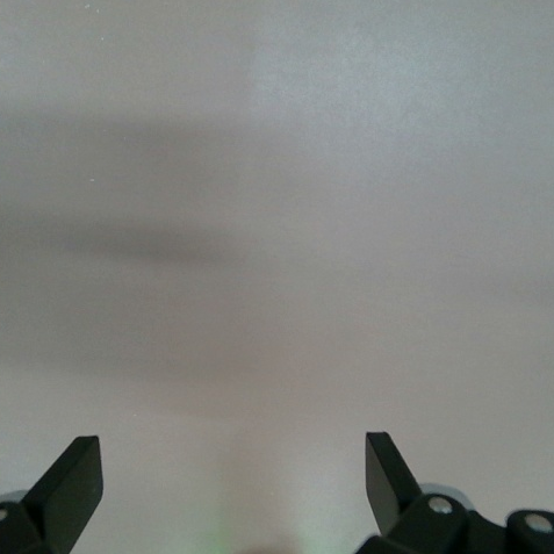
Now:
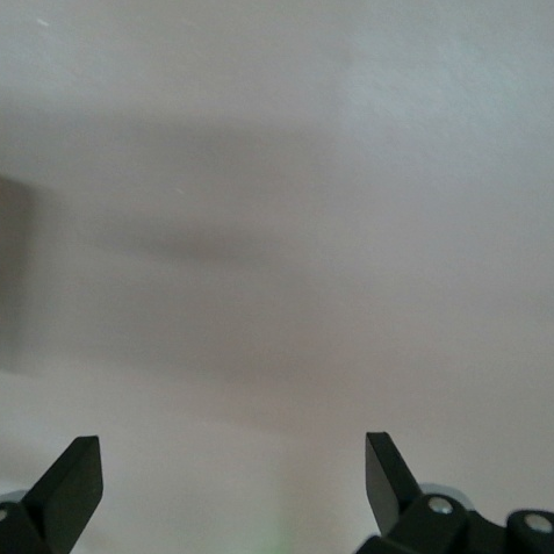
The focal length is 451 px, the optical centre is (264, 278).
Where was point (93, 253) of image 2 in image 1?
[5, 248]
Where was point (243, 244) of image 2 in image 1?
[160, 232]
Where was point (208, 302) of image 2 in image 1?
[129, 292]
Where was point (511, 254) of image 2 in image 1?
[416, 232]
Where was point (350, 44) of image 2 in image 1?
[252, 31]
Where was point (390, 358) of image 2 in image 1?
[312, 337]
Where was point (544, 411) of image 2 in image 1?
[455, 378]
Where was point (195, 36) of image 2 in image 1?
[96, 22]
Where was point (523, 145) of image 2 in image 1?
[419, 128]
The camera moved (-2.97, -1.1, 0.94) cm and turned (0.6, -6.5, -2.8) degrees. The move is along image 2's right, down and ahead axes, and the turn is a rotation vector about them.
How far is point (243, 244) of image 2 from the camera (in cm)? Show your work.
Same point in image 1: (160, 232)
Lens distortion: small
With the camera's turn undone = (160, 232) rotated by (-0.6, 6.5, 2.8) degrees = (215, 234)
Shift in x = 215 - 243 = -28 px
Pixels from centre = 215 - 264 = -49 px
Depth = (focal length · move right - pixels from centre · move ahead) / shift = (451 · (-2.97) - (-49) · 0.94) / (-28) = (-1339.47 - (-46.06)) / (-28) = -1293.41 / (-28) = 46.2 cm
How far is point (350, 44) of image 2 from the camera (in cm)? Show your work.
Same point in image 1: (252, 31)
Lens distortion: small
With the camera's turn undone = (252, 31) rotated by (-0.6, 6.5, 2.8) degrees = (315, 37)
Shift in x = 315 - 350 = -35 px
Pixels from centre = 315 - 264 = 51 px
Depth = (focal length · move right - pixels from centre · move ahead) / shift = (451 · (-2.97) - 51 · 0.94) / (-35) = (-1339.47 - 47.94) / (-35) = -1387.41 / (-35) = 39.6 cm
